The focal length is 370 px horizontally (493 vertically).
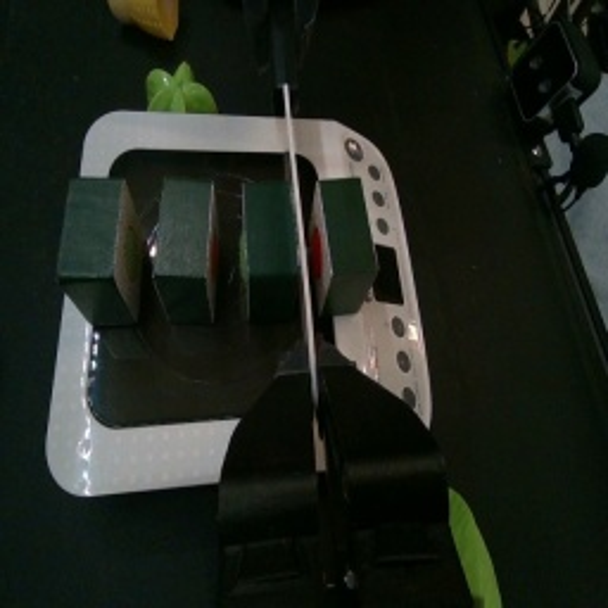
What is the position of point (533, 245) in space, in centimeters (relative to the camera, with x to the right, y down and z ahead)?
(15.7, -3.2, 25.5)

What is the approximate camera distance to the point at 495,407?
0.216m

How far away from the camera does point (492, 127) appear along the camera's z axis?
281 mm

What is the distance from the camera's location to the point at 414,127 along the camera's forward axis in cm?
26.9

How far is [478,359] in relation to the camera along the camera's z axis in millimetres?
223

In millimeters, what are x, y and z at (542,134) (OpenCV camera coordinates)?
(177, -97, 275)

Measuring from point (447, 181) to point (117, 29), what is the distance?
9.43 inches

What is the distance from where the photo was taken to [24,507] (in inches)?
6.43

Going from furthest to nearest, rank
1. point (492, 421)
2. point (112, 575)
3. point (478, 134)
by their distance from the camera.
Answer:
point (478, 134) → point (492, 421) → point (112, 575)

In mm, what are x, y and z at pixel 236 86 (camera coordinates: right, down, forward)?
(-47, -113, 253)

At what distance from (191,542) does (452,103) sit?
280mm

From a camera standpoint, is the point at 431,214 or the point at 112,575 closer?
the point at 112,575

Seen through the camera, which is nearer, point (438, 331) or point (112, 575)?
point (112, 575)

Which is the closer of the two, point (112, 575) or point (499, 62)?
point (112, 575)

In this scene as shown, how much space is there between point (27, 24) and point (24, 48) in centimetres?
1.5

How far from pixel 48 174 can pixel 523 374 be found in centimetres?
29.5

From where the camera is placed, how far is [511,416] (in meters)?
0.216

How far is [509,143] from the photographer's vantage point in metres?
0.279

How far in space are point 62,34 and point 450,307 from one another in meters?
0.283

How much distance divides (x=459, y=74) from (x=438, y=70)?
1.8 centimetres

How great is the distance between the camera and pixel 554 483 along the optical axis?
20.9cm

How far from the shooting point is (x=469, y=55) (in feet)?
0.983

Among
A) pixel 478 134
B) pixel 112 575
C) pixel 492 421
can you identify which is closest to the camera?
pixel 112 575
